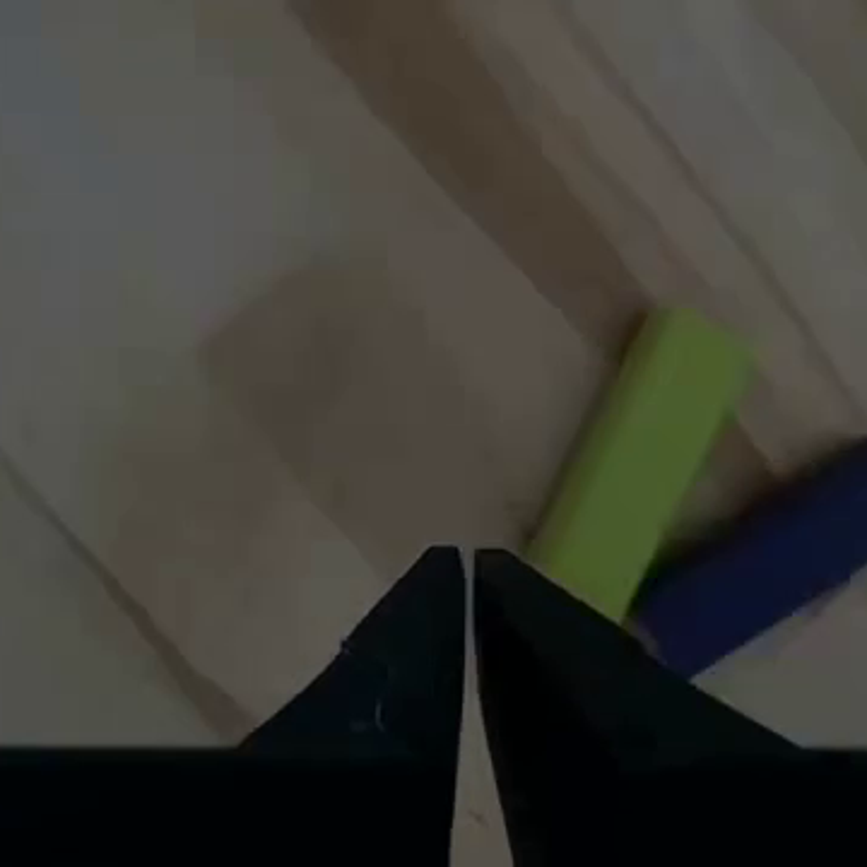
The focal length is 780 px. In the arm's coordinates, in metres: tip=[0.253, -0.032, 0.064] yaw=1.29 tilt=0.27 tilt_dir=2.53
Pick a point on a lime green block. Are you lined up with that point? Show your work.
Lime green block: at (685, 372)
Going straight down, the gripper lands at: (413, 484)
Error right in the picture ≈ 0.057 m
Error up in the picture ≈ 0.027 m
Picture right, in the arm's axes = (cos(yaw), sin(yaw)) = (cos(1.29), sin(1.29)) = (0.277, 0.961)
Picture up, in the arm's axes = (-sin(yaw), cos(yaw)) = (-0.961, 0.277)
Move = error right × picture right + error up × picture up = 0.057 × (0.277, 0.961) + 0.027 × (-0.961, 0.277) = (-0.010, 0.062) m
Goal = tip + move = (0.253, -0.032) + (-0.010, 0.062) = (0.243, 0.030) m
Length of the move = √((-0.010)² + 0.062²) = 0.063 m
Lined up (within 0.02 m)? 0.063 ≥ 0.02, so no
